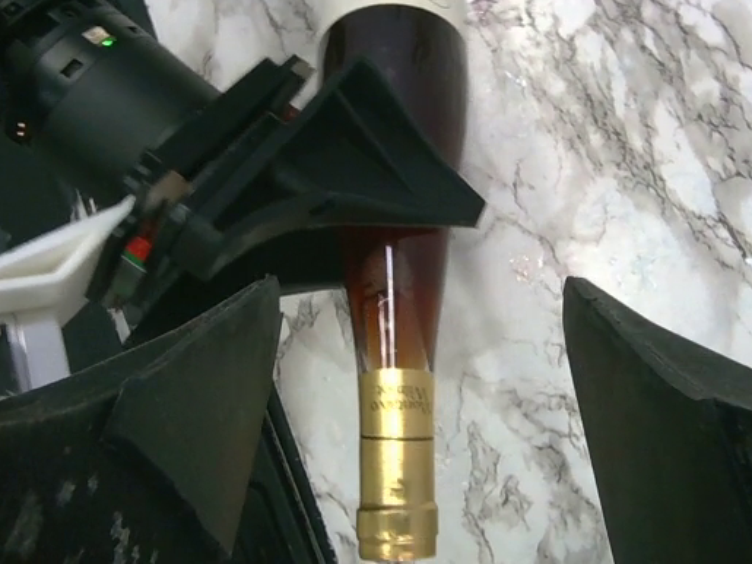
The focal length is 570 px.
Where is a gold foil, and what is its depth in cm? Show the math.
Position in the image: (397, 516)
Edges: (361, 464), (432, 464)
Size in pixels = 432 - 361 = 71 px
True size ≈ 2.6 cm
Depth = focal length × true size / size in pixels = 570 × 2.6 / 71 = 20.9 cm
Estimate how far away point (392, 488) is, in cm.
19.7
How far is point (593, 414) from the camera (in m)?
0.119
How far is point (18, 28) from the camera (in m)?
0.169
